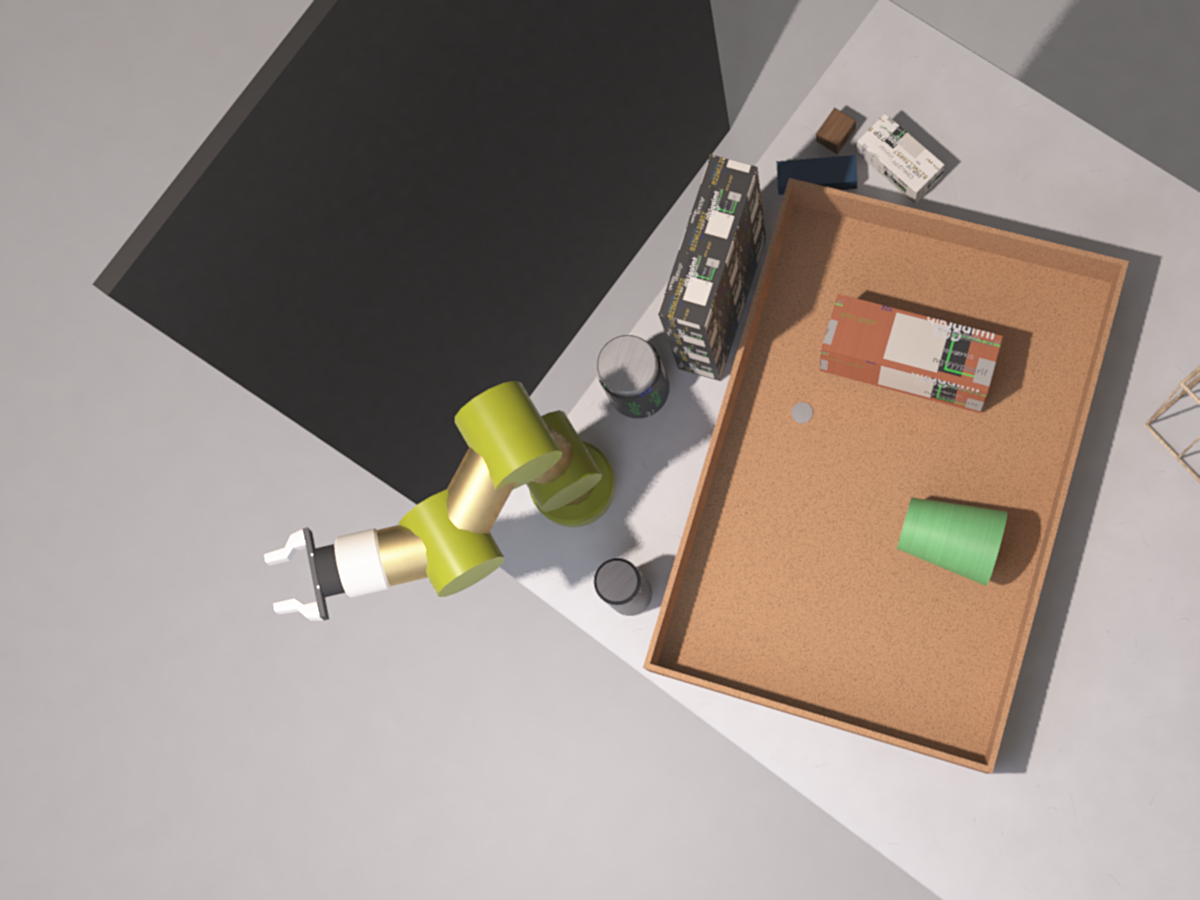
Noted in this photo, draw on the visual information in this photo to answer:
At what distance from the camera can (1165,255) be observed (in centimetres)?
203.8

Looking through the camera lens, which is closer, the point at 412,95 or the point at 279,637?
the point at 412,95

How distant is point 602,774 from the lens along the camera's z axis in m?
2.914

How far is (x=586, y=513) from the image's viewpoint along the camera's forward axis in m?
2.034

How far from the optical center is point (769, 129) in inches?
121.75

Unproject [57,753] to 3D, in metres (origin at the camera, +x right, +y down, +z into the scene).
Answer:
(-0.958, 0.536, 3.046)

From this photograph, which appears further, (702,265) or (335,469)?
(335,469)

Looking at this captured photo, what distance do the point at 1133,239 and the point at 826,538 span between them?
0.510 m

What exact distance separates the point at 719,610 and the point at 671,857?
981mm

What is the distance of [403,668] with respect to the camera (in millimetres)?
2994

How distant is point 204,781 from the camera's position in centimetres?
300.2

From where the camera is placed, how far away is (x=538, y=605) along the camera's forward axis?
9.789ft

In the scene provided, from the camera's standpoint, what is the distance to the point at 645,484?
6.782 ft

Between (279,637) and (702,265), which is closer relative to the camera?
(702,265)

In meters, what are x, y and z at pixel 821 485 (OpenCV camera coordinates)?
(0.261, 0.042, 2.036)

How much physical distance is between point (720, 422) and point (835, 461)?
154 mm

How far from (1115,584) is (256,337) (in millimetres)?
1023
